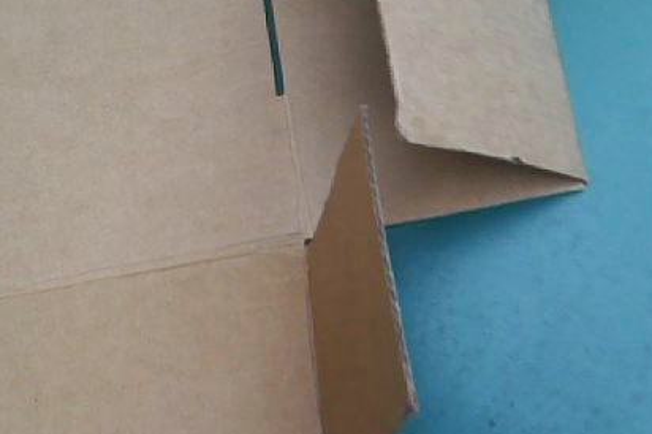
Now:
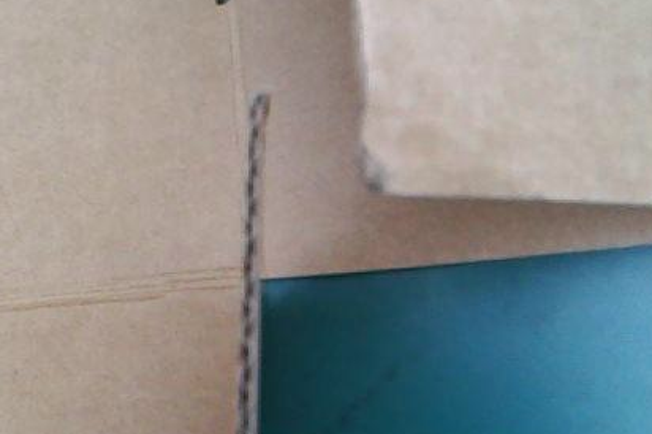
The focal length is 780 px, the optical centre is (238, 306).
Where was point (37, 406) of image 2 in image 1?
[143, 307]
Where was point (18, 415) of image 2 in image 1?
[132, 314]
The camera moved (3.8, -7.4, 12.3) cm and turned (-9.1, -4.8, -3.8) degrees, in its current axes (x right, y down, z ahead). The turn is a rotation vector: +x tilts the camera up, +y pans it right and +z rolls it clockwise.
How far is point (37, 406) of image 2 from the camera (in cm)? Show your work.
Match in image 1: (143, 307)
Lens distortion: small
Corrected for the turn = (143, 307) rotated by (9.1, 4.8, 3.8) degrees = (212, 178)
Parallax in y = 178 − 406 = -228 px
Pixels from centre = 178 − 306 = -128 px
Depth = (focal length × move down − pixels from centre × move ahead) / parallax = (780 × (-7.4) − (-128) × 12.3) / (-228) = (-5772 − (-1574.4)) / (-228) = -4197.6 / (-228) = 18.4 cm
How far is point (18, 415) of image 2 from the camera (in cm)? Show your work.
Match in image 1: (132, 314)
Lens distortion: small
Corrected for the turn = (132, 314) rotated by (9.1, 4.8, 3.8) degrees = (201, 185)
Parallax in y = 185 − 415 = -230 px
Pixels from centre = 185 − 306 = -121 px
Depth = (focal length × move down − pixels from centre × move ahead) / parallax = (780 × (-7.4) − (-121) × 12.3) / (-230) = (-5772 − (-1488.3)) / (-230) = -4283.7 / (-230) = 18.6 cm
